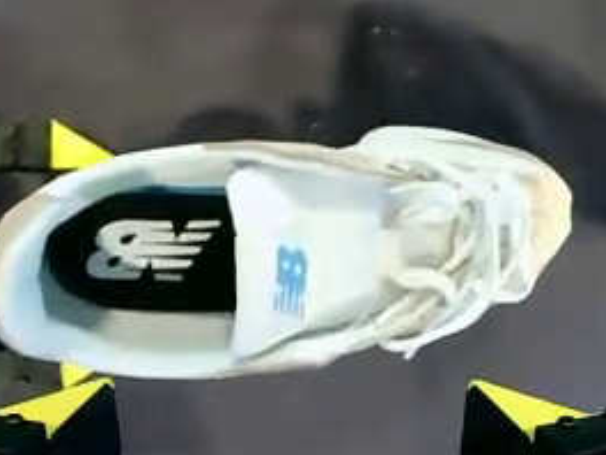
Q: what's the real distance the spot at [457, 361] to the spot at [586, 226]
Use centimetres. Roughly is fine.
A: 14 cm
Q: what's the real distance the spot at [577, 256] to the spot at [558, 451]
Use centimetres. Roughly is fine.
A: 29 cm
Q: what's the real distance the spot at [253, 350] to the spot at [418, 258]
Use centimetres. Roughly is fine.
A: 7 cm
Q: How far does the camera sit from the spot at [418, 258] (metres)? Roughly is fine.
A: 0.18 m
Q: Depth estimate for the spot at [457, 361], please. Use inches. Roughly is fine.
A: 12 in
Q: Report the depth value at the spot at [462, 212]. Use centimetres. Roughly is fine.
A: 18 cm
